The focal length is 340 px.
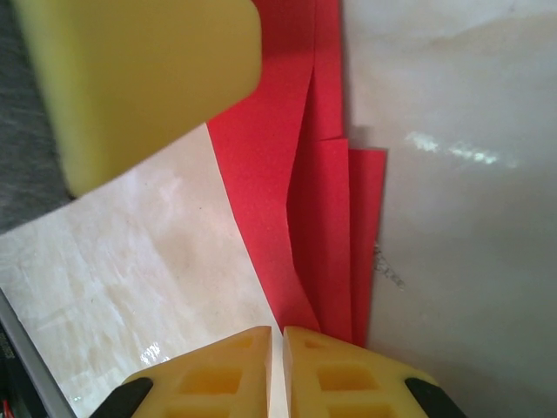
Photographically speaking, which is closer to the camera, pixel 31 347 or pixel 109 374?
pixel 109 374

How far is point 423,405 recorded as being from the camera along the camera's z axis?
0.06 metres

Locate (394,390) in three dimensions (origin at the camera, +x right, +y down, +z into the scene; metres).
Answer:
(0.020, 0.031, 0.059)

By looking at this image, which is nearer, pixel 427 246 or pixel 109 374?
pixel 427 246

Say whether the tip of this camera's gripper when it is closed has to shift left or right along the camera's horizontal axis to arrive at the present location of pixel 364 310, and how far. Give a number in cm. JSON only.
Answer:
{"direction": "right", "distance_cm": 1.9}

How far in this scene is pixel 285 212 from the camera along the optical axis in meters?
0.09

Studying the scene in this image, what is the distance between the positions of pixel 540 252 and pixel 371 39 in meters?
0.05

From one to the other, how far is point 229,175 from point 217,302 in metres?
0.04

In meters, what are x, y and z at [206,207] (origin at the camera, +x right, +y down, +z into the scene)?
(-0.024, -0.002, 0.112)

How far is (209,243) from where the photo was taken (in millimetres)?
114

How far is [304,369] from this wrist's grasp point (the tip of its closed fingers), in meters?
0.03

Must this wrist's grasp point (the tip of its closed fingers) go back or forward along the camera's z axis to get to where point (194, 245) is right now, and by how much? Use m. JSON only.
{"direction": "forward", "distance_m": 0.026}

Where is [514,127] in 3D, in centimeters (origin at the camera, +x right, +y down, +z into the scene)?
(4.0, -1.4, 5.7)

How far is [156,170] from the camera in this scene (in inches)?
5.08

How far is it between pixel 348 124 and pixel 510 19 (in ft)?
0.11

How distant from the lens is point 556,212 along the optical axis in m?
0.06

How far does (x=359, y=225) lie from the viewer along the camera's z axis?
76 millimetres

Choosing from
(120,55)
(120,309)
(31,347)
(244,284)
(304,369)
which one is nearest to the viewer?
(120,55)

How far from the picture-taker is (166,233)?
0.425ft

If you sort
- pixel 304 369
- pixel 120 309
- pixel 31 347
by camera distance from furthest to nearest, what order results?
1. pixel 31 347
2. pixel 120 309
3. pixel 304 369

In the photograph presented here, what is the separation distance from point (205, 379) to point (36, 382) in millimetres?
299

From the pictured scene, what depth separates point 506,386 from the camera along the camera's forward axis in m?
0.06

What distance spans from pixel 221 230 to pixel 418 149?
0.211 ft

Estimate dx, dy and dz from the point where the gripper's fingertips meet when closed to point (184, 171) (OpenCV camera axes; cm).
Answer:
(-3.3, -4.9, 2.5)

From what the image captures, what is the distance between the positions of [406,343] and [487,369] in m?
0.01

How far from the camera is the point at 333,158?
0.249 feet
